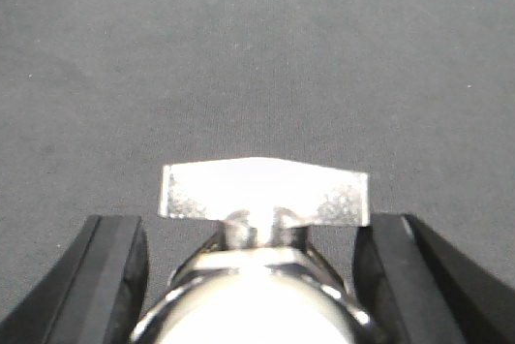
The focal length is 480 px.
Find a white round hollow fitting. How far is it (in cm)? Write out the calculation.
Position in the image: (248, 319)
Edges: (167, 317), (344, 317)
Size in pixels = 344 - 167 = 177 px
Real size ≈ 3.1 cm
Depth = focal length * real size / size in pixels = 480 * 3.1 / 177 = 8.4 cm
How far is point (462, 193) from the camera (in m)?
0.418
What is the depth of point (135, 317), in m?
0.096
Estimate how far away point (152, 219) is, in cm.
40.4
